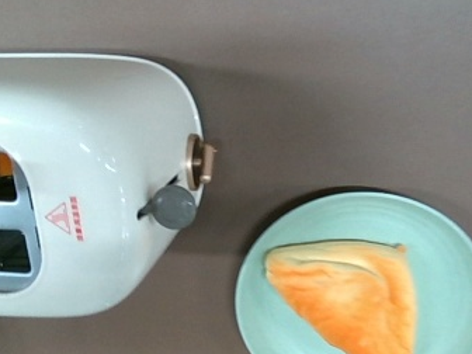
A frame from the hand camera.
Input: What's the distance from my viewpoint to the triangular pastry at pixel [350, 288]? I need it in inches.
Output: Roughly 15.8 in
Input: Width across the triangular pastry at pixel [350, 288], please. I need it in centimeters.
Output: Roughly 9.8 cm
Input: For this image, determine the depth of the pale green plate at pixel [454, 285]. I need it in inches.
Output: Roughly 16.9 in
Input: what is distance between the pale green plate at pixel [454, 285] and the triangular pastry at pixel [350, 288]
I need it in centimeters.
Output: Roughly 9.2 cm
